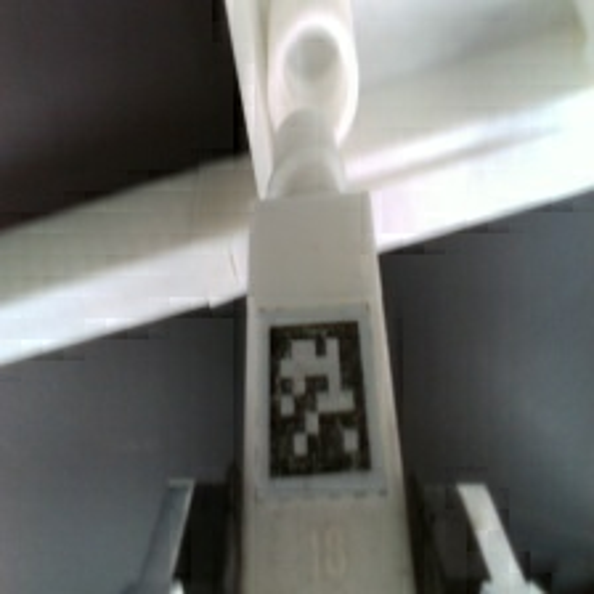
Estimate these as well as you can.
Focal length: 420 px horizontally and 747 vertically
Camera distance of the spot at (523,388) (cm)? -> 28.2 cm.
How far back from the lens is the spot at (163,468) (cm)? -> 30.3 cm.
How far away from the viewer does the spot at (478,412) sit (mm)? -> 290 mm.
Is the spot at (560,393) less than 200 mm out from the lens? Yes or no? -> No.
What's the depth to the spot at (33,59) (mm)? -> 173 mm.
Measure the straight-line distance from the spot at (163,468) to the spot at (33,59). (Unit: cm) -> 18.1 cm.
